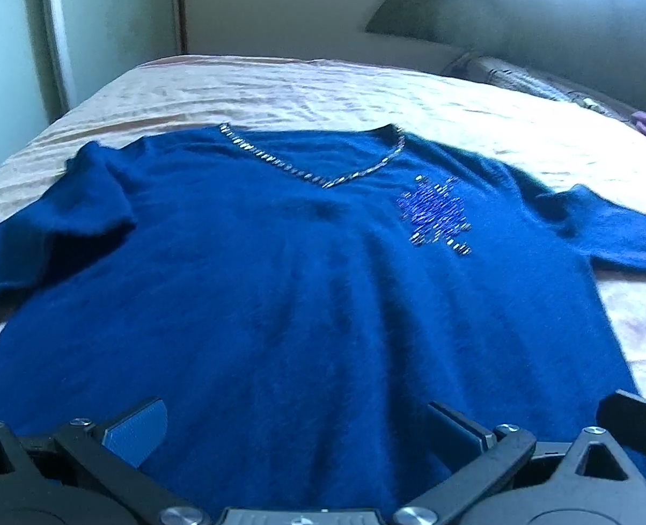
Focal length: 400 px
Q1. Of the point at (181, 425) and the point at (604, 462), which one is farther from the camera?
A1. I think the point at (181, 425).

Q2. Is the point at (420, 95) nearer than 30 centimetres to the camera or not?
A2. No

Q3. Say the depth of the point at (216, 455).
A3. 14.9 centimetres, roughly.

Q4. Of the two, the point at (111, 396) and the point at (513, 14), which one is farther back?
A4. My answer is the point at (513, 14).

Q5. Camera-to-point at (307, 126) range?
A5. 43.5 centimetres.

